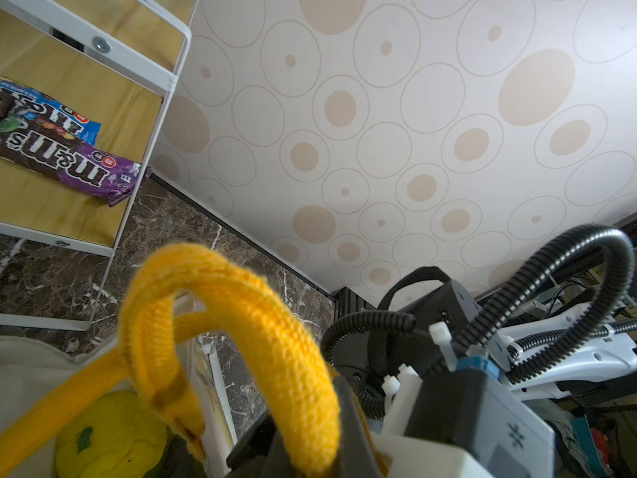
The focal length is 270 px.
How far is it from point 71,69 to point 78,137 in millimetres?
157

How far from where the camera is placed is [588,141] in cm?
47.1

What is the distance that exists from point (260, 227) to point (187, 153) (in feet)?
0.719

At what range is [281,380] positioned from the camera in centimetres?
6.2

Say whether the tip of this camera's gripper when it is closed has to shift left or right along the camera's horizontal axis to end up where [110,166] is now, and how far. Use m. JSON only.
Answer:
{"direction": "left", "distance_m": 0.211}

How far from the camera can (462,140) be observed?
0.495 meters

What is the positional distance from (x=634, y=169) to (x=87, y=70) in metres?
0.905

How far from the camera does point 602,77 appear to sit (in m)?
0.417

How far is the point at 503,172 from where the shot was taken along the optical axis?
1.703 feet

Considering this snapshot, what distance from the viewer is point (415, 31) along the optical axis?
41.4 cm

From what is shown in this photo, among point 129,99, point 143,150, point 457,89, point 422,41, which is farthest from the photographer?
point 457,89

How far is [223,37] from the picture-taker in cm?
45.1

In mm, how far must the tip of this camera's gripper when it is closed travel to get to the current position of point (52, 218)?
283

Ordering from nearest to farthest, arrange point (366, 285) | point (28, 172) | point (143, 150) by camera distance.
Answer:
point (28, 172) → point (143, 150) → point (366, 285)

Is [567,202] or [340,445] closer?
[340,445]

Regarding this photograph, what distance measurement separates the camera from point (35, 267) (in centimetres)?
34.0

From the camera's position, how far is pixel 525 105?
450 mm

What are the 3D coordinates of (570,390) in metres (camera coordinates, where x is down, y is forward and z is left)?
(0.160, 0.301, -0.285)

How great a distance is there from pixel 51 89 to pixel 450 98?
1.837 feet

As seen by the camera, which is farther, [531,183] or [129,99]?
[531,183]

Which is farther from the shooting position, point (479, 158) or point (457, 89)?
point (479, 158)

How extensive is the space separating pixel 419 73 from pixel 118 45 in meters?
0.435

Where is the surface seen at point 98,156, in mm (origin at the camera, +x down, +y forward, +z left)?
(-76, 264, 218)

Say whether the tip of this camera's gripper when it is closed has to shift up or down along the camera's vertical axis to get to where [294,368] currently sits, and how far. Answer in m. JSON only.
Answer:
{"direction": "up", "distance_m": 0.023}

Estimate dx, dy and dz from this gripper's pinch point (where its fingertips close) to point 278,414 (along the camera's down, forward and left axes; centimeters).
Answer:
(-1.3, -3.2, 0.8)

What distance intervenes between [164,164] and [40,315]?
1.206ft

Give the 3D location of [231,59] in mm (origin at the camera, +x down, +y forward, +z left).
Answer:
(-294, 468, 153)
